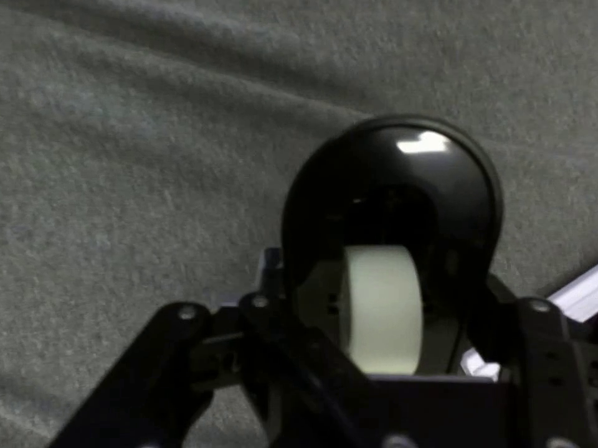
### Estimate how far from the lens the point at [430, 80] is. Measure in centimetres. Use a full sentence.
The camera's distance to the point at [430, 80] comes out to 26.3 centimetres.

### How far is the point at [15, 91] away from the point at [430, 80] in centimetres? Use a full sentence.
The segment joining the point at [15, 91] and the point at [430, 80] has a length of 21.4 centimetres.

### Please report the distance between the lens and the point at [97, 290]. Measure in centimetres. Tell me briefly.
The point at [97, 290] sits 23.6 centimetres from the camera.

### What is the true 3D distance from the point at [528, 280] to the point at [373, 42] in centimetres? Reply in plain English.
Straight-line distance, the point at [528, 280] to the point at [373, 42]: 18.0 centimetres.

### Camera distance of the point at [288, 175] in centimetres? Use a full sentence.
The camera is separated from the point at [288, 175] by 24.8 centimetres.

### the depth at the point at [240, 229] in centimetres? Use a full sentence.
Seen from the camera, the point at [240, 229] lies at a depth of 24.7 centimetres.

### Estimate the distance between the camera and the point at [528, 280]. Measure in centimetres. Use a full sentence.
The estimated depth of the point at [528, 280] from the camera is 29.9 centimetres.

